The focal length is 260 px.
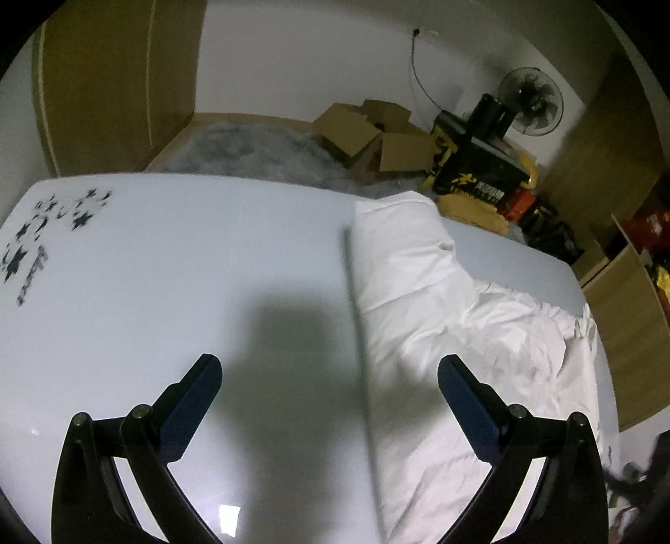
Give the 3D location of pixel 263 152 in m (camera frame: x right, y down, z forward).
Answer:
(-0.310, -0.600, 1.081)

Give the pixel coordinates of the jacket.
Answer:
(452,334)

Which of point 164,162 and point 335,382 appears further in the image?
point 164,162

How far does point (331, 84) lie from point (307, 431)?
161.8cm

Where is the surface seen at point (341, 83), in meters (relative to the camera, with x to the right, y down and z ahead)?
(0.070, -1.149, 1.186)

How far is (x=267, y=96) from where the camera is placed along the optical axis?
123.3 cm

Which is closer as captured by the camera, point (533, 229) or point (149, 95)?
point (149, 95)

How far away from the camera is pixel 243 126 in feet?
4.04

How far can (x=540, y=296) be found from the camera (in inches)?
14.08

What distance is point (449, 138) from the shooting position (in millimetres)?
1151

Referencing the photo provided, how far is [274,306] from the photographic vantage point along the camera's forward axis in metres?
0.23

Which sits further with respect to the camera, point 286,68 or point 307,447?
point 286,68

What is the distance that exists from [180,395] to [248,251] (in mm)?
212

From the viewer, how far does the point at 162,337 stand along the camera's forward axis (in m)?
0.18

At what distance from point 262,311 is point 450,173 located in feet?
4.28

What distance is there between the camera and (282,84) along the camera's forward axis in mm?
1179

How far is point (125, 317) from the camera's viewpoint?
18.0 cm

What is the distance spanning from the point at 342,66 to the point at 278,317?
5.017ft

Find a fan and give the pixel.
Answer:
(532,100)
